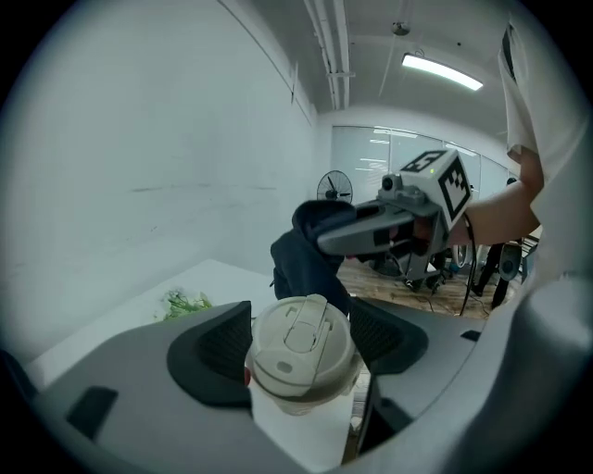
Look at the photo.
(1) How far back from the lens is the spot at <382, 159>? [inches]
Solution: That's 82.1 in.
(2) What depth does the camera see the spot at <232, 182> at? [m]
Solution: Approximately 0.690 m.
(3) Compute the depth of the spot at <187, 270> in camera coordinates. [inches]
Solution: About 17.9 in.
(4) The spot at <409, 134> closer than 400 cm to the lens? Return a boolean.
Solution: true
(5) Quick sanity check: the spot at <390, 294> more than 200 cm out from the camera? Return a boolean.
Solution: false
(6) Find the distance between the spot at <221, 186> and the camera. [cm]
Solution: Around 62.8 cm.
